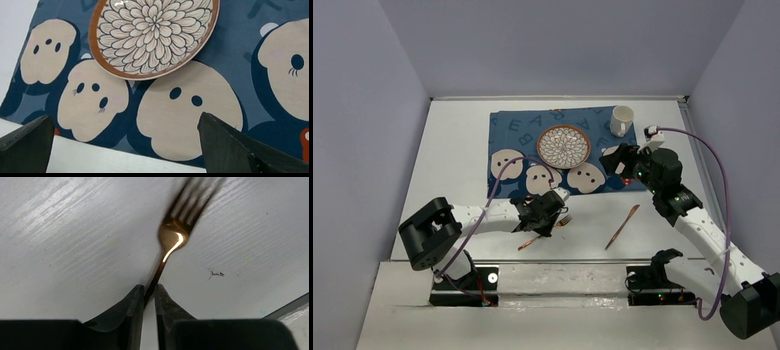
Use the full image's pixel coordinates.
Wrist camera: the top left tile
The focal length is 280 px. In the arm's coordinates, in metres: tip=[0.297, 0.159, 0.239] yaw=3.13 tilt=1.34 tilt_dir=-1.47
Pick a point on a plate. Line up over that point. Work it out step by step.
Plate: pixel (153, 18)
Spot straight below the gripper: (216, 171)
Error right in the picture ≈ -0.062 m
Error up in the picture ≈ 0.231 m
Picture right, in the arm's axes = (cos(yaw), sin(yaw)) = (cos(3.13), sin(3.13)) = (-1.000, 0.012)
Picture up, in the arm's axes = (-sin(yaw), cos(yaw)) = (-0.012, -1.000)
Move = error right · picture right + error up · picture up = -0.062 · (-1.000, 0.012) + 0.231 · (-0.012, -1.000) = (0.059, -0.232) m
New position = tip + move = (0.297, 0.159) + (0.059, -0.232) = (0.356, -0.073) m
Length of the move = √(0.059² + (-0.232)²) = 0.239 m
Lined up already (within 0.02 m)? 0.239 ≥ 0.02, so no
